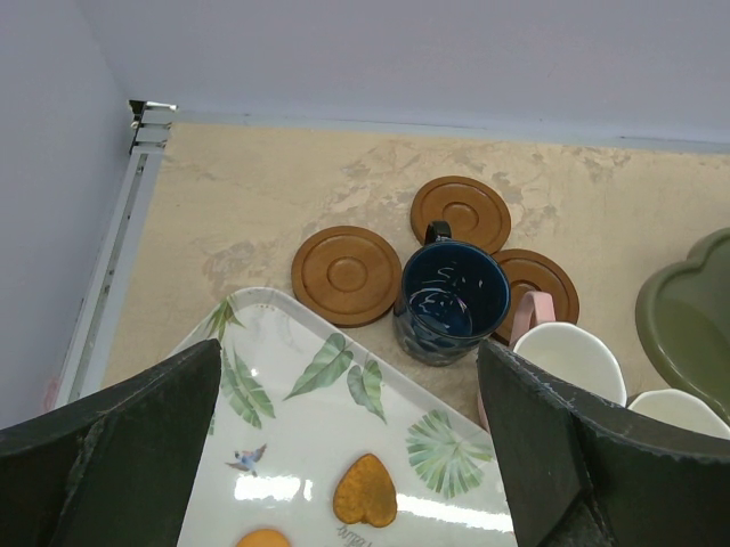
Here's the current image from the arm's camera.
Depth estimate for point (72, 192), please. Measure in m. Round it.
Point (72, 192) sits about 0.43 m away.

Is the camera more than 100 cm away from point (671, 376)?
no

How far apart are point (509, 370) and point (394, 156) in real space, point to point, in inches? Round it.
Somewhere around 17 in.

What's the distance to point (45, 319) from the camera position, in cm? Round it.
Roughly 39 cm from the viewpoint.

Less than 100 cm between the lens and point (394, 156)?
yes

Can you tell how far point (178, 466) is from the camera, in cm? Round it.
Maybe 11 cm.

